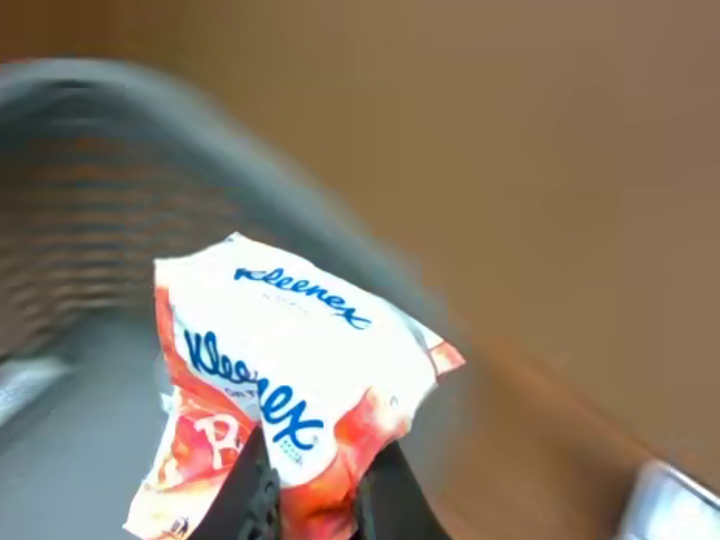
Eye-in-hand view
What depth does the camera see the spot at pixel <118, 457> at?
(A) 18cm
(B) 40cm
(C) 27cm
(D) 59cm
(B)

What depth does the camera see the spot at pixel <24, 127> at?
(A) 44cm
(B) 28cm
(B)

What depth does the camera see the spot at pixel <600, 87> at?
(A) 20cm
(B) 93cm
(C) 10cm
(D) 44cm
(D)

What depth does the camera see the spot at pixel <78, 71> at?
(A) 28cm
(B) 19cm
(A)

